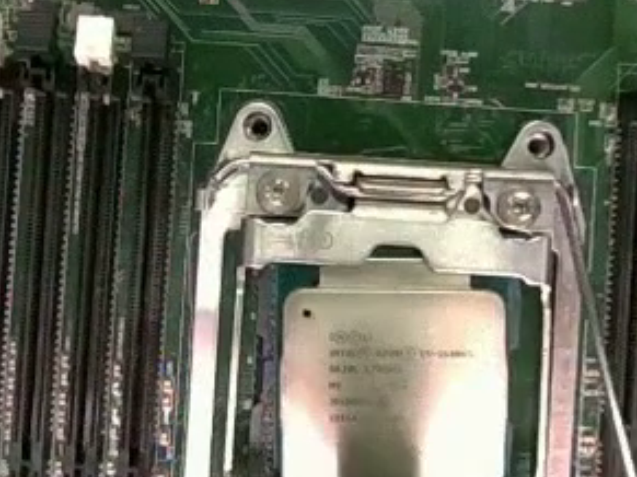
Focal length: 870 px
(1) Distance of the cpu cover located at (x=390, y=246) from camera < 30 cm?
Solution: yes
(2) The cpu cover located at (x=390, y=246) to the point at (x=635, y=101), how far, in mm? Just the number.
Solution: 56
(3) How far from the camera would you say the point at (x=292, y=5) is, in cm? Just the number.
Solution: 16.8
